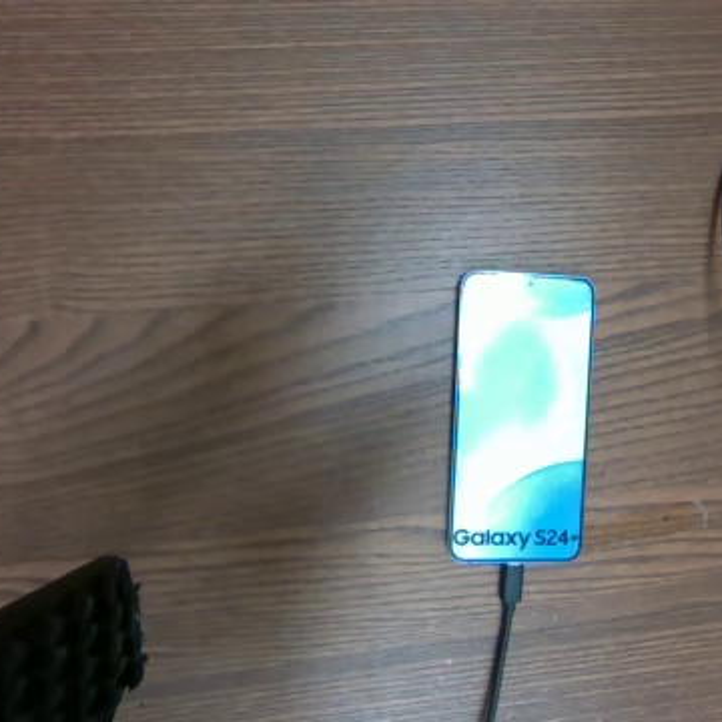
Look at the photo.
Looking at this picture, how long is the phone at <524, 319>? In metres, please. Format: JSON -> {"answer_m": 0.157}
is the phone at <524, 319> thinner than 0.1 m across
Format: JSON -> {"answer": true}
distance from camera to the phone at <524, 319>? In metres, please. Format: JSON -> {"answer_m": 0.353}
